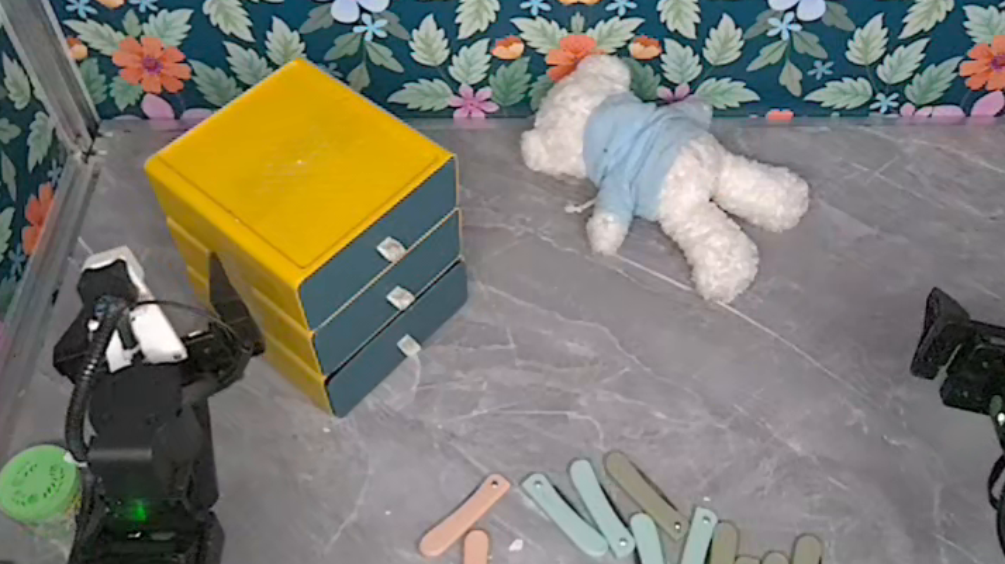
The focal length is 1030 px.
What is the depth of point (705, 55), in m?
1.187
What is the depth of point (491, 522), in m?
0.918
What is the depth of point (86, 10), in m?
1.138
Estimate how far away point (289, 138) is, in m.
0.921
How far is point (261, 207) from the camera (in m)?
0.860
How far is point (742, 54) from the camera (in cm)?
118.4
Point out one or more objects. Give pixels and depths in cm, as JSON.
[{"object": "mint knife right slanted", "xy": [698, 547], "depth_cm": 89.6}, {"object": "white teddy bear blue shirt", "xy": [638, 158], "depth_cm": 107.3}, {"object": "mint knife", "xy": [556, 509], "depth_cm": 92.1}, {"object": "green lidded small jar", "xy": [30, 488], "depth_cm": 88.5}]
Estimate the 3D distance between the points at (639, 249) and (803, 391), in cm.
22.3
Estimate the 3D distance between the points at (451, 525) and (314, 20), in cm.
57.7
